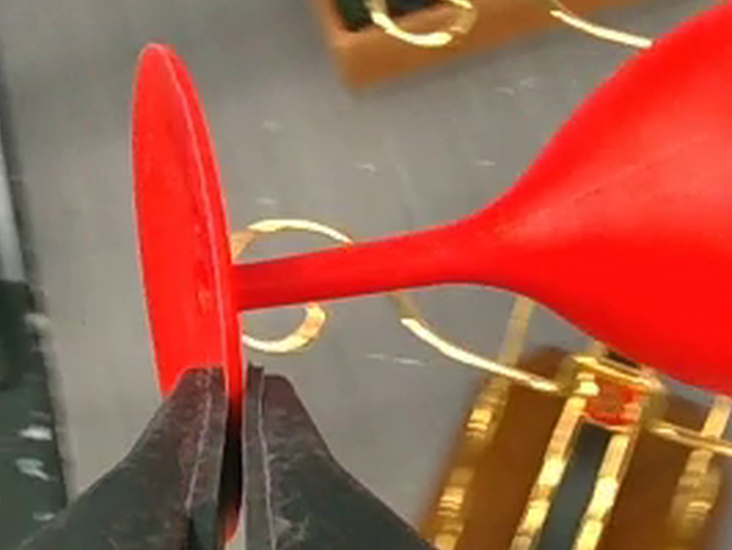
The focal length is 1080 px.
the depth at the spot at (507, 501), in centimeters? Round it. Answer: about 57 centimeters
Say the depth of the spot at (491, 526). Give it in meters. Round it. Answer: about 0.56 meters
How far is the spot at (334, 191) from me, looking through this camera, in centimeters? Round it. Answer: about 67 centimeters
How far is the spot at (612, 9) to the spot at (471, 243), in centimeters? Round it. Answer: about 58 centimeters
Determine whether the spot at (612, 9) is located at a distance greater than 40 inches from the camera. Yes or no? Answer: no
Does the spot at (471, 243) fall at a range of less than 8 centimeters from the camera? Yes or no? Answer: no
